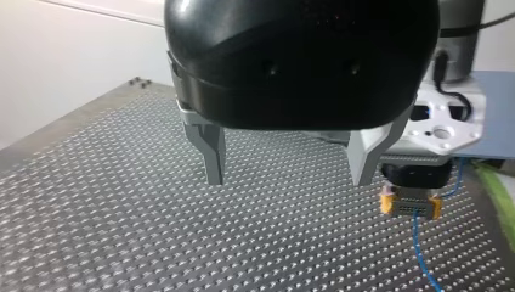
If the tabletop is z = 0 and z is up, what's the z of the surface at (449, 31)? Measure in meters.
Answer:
approximately 0.303 m
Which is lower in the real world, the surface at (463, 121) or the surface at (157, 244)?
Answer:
the surface at (157, 244)
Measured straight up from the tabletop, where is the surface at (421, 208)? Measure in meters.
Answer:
approximately 0.113 m
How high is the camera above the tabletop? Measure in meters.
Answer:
approximately 0.341 m
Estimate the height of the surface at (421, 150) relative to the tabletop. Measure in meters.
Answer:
approximately 0.219 m
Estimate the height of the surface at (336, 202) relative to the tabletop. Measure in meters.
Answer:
approximately 0.000 m
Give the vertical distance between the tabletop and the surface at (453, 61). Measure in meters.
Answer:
approximately 0.281 m
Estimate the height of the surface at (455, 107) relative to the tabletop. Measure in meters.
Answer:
approximately 0.251 m
